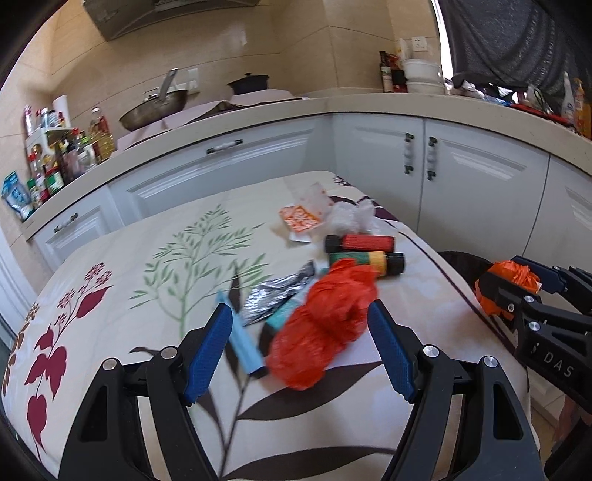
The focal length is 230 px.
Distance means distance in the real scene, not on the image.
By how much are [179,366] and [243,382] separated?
3.33 inches

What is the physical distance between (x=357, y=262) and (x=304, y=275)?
0.161ft

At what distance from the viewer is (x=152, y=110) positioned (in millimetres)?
587

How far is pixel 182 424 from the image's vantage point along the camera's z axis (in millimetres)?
42

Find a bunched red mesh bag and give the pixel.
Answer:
[325, 321]

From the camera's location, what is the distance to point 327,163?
2.805 feet

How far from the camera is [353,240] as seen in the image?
0.715 ft

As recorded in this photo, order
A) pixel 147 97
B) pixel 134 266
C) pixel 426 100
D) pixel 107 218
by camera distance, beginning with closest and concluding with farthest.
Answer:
1. pixel 134 266
2. pixel 426 100
3. pixel 107 218
4. pixel 147 97

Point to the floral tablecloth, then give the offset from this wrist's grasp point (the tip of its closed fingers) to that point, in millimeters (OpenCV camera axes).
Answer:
(148, 266), offset (-216, -9, 143)

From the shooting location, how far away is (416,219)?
0.635 m

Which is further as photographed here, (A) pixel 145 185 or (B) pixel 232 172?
(B) pixel 232 172

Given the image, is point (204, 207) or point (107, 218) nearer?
point (204, 207)

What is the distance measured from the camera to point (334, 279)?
148mm

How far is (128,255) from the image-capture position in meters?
0.314

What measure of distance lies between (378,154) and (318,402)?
2.352ft

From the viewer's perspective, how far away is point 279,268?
234 mm

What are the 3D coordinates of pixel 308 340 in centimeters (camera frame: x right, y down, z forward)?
(0.6, 5.5, 12.9)

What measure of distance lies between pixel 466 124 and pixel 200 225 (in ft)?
1.933

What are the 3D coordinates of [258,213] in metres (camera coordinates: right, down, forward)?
(-0.063, -0.055, 0.350)
